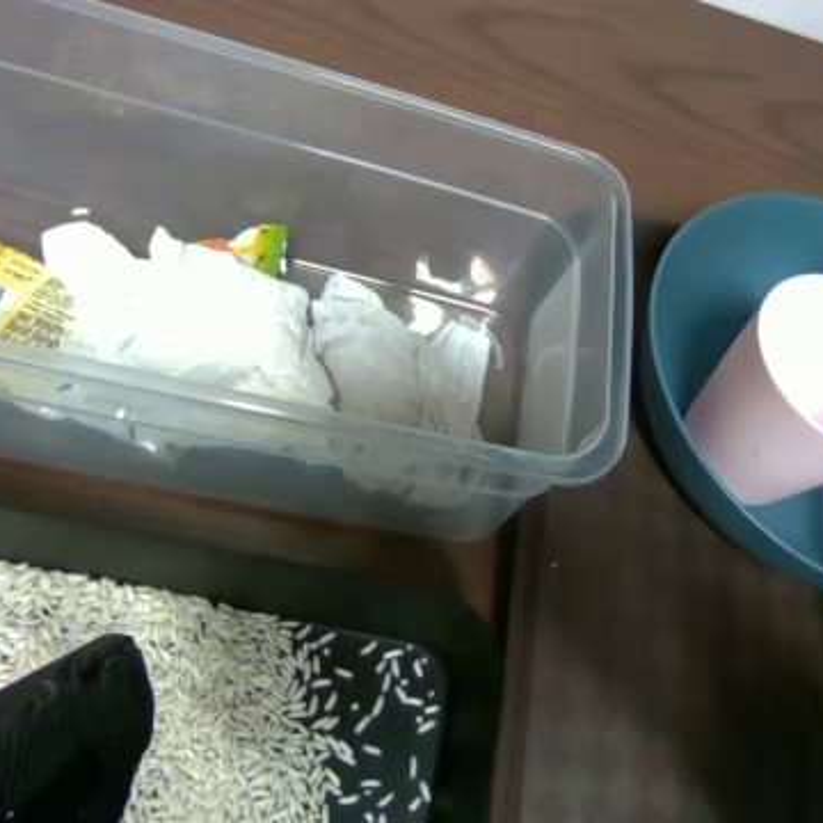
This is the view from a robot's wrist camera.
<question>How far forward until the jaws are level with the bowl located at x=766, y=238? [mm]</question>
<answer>307 mm</answer>
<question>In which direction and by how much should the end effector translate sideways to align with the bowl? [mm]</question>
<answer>right by 138 mm</answer>
